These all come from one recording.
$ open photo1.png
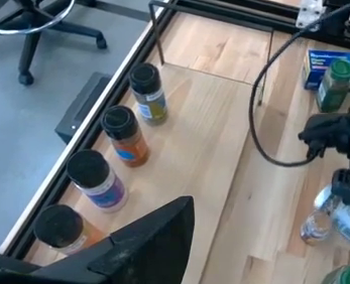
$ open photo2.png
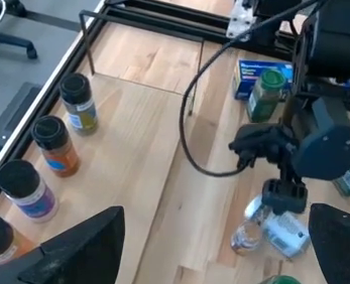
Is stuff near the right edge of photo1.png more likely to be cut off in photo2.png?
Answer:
No
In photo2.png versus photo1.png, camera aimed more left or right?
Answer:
Right
